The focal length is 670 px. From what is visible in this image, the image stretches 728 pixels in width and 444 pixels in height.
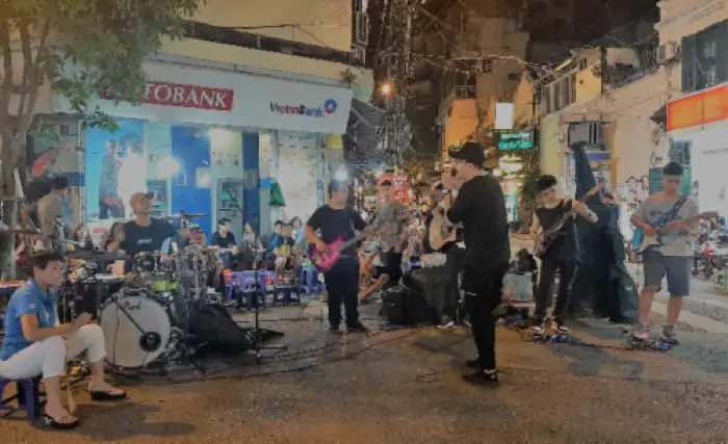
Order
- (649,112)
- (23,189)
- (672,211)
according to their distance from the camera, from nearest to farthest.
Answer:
(672,211) < (23,189) < (649,112)

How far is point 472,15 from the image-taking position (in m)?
50.4

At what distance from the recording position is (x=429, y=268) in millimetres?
9008

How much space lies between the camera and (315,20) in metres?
16.4

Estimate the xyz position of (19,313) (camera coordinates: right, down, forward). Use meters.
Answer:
(-2.63, 0.70, 5.09)

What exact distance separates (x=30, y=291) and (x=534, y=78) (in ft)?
118

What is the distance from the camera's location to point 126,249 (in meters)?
7.36

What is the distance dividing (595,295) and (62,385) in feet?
22.2

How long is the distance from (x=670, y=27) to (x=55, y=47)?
1804cm

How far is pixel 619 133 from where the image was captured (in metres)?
25.0

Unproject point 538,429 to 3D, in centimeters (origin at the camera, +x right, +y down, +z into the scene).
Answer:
(127, 151, 486)

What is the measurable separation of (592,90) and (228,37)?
18300mm

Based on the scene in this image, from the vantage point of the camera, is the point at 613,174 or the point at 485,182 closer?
the point at 485,182

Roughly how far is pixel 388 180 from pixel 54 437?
7.66 meters

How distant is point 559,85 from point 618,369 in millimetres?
28133

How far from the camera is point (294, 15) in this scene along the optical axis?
52.0 ft

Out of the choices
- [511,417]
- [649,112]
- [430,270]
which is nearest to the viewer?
[511,417]

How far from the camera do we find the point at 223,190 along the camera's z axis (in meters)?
15.1

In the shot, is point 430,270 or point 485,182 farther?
point 430,270

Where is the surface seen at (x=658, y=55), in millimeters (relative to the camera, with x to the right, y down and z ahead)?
(9118, -5146, 20672)

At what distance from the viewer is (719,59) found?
55.1ft

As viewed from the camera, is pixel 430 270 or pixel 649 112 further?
pixel 649 112

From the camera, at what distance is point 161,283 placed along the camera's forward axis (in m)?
6.85
